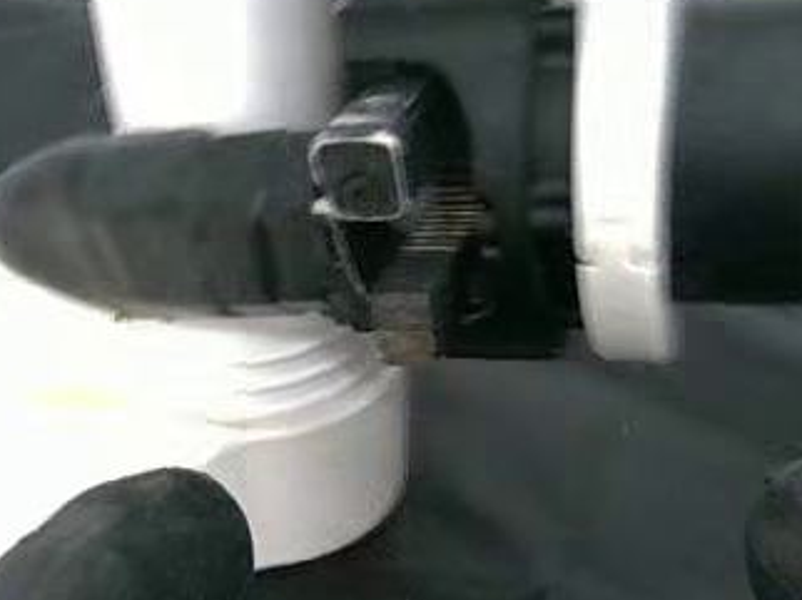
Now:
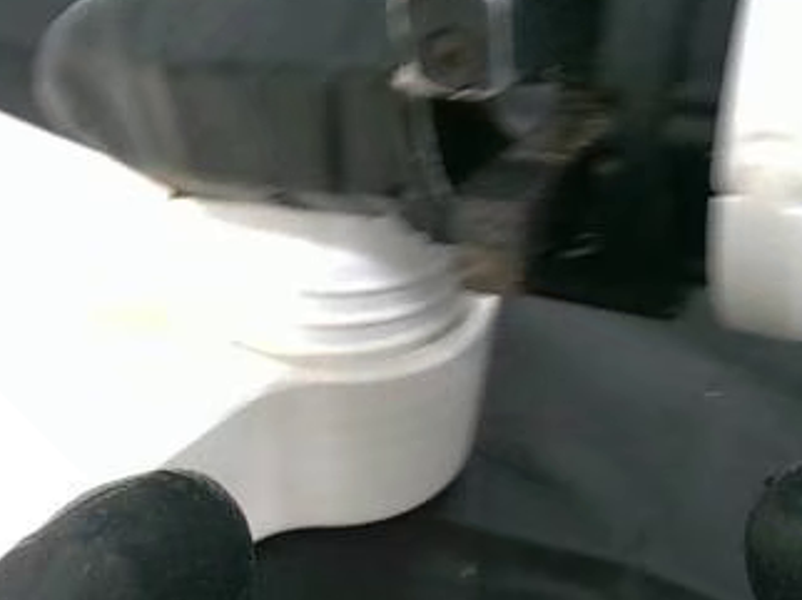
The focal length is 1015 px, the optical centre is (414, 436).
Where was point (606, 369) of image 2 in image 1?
[518, 403]
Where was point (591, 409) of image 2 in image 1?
[507, 442]
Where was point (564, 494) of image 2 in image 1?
[488, 524]
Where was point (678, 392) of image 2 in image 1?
[586, 416]
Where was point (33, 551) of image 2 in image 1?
on the gripper
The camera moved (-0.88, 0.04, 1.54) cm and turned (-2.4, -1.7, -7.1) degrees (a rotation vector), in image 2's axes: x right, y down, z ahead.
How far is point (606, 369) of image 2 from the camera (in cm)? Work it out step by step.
Match in image 1: (518, 403)
Lens distortion: small
Corrected for the turn = (518, 403) rotated by (2.4, 1.7, 7.1) degrees = (555, 375)
Shift in x = 555 - 606 = -51 px
Pixels from centre = 555 - 414 = 141 px
Depth = (focal length * move right - pixels from centre * move ahead) / shift = (1015 * (-0.88) - 141 * 1.54) / (-51) = (-893.2 - 217.14) / (-51) = -1110.34 / (-51) = 21.8 cm
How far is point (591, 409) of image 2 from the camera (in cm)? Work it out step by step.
Match in image 1: (507, 442)
Lens distortion: small
Corrected for the turn = (507, 442) rotated by (2.4, 1.7, 7.1) degrees = (539, 413)
Shift in x = 539 - 591 = -52 px
Pixels from centre = 539 - 414 = 125 px
Depth = (focal length * move right - pixels from centre * move ahead) / shift = (1015 * (-0.88) - 125 * 1.54) / (-52) = (-893.2 - 192.5) / (-52) = -1085.7 / (-52) = 20.9 cm
